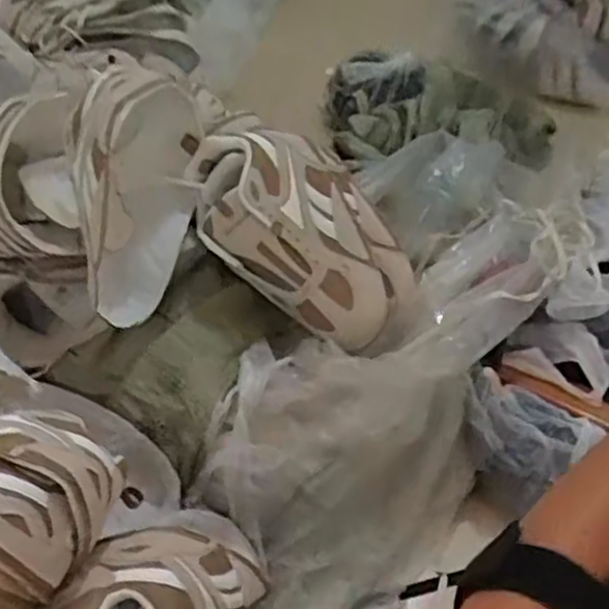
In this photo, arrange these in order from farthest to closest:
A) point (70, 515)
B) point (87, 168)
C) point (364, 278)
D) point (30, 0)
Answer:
point (30, 0) → point (364, 278) → point (87, 168) → point (70, 515)

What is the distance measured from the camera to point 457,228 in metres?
1.012

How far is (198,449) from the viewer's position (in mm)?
756

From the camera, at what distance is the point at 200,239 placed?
31.20 inches

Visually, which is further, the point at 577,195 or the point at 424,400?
the point at 577,195

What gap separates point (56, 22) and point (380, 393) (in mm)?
779

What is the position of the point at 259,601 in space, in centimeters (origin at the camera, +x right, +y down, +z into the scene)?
(-4.4, 29.6, 72.1)

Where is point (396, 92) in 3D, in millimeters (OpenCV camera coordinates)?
(173, -397, 1401)

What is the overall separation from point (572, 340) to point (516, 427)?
130 mm

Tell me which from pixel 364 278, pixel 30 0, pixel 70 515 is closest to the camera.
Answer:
pixel 70 515

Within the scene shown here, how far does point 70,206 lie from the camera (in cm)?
77.9

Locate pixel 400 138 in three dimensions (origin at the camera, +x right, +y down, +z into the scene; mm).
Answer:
(165, -283, 1271)

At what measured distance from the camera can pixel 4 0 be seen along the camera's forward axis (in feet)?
3.659

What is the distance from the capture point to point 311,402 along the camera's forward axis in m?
0.747

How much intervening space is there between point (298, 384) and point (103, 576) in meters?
0.259

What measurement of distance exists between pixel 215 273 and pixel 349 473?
0.262 m

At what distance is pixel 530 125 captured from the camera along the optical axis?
1341 mm

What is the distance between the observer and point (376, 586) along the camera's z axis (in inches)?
29.56

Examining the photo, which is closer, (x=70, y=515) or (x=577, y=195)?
(x=70, y=515)

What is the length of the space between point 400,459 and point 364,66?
2.674 ft

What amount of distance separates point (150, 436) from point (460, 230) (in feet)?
1.659

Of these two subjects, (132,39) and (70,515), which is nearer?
(70,515)

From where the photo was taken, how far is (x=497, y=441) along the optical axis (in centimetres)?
79.4
